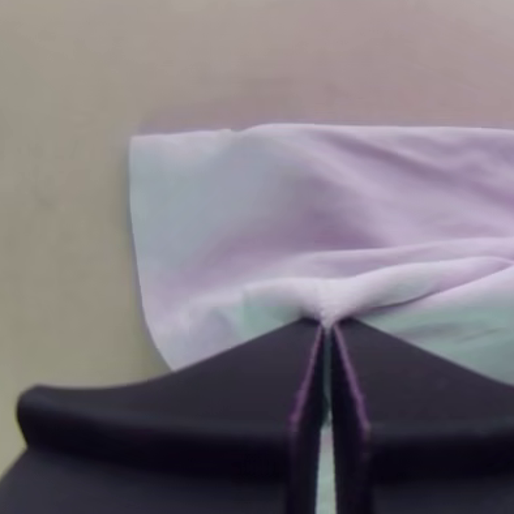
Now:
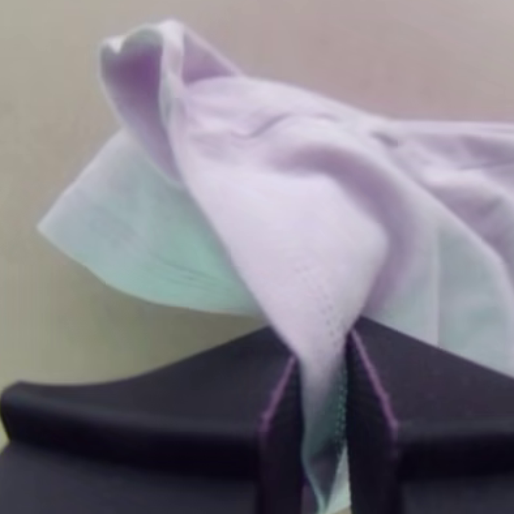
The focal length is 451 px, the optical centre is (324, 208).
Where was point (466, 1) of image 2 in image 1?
[472, 31]
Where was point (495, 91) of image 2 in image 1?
[496, 104]
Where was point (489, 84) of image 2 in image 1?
[491, 98]
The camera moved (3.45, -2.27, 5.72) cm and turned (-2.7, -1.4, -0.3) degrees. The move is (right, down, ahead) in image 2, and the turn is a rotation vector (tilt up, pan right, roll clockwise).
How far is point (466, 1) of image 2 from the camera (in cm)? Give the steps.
Same point in image 1: (472, 31)
Lens distortion: too large to triangulate
Depth ~ 26.0 cm
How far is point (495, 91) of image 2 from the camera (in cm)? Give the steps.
Same point in image 1: (496, 104)
Lens distortion: too large to triangulate
Depth ~ 25.5 cm
